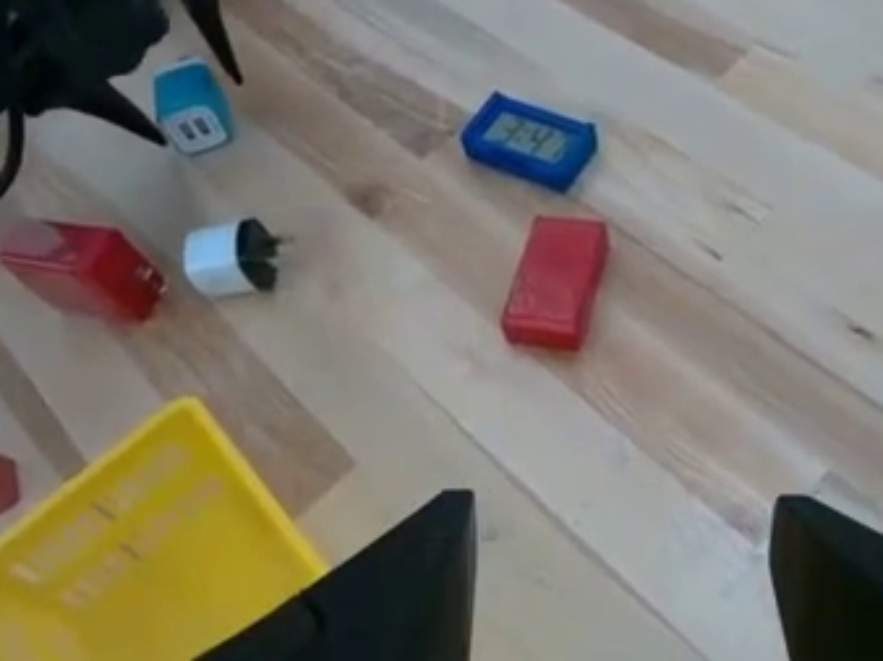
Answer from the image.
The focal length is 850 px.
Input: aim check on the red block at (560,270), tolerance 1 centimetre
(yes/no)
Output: No
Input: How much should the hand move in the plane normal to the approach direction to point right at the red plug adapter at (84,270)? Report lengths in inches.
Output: Left: 8.9 inches; down: 1.3 inches
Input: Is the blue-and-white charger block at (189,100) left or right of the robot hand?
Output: Left
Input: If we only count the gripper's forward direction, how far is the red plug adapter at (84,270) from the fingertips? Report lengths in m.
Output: 0.293 metres
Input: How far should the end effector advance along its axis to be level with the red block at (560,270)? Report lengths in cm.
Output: 28.0 centimetres
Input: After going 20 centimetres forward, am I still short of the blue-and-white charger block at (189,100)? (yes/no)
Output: Yes
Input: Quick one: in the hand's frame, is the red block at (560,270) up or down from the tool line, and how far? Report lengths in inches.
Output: Down: 1.2 inches
